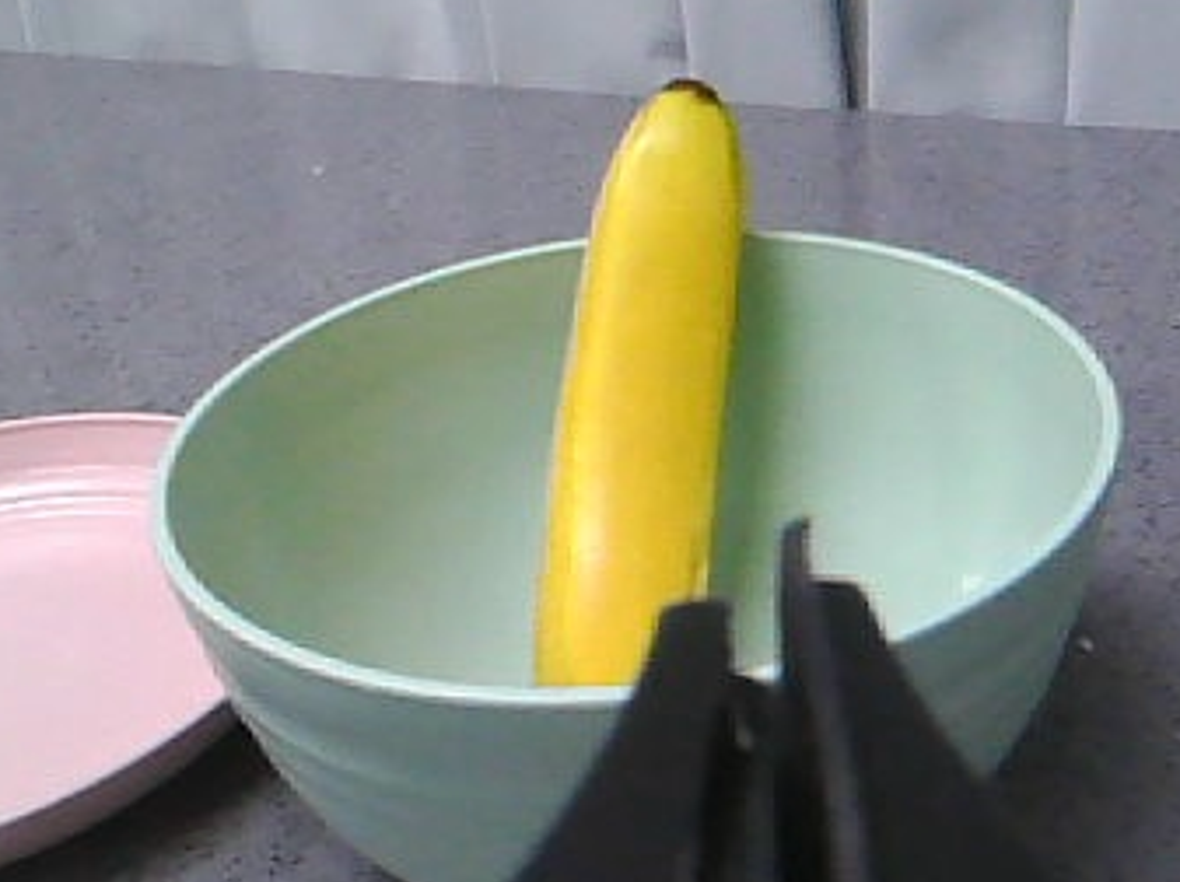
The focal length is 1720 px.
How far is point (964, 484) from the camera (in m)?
0.421
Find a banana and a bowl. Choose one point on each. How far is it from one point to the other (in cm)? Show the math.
Banana: pixel (656, 295), depth ≈ 41.3 cm
Bowl: pixel (351, 484), depth ≈ 41.9 cm
Offset across the image ≈ 8.7 cm
Depth offset = 41.9 − 41.3 = 0.6 cm
Total distance = √(offset across the image² + depth offset²) = √(8.7² + 0.6²) = 8.7 cm
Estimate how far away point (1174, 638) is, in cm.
44.1
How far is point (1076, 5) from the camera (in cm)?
79.9
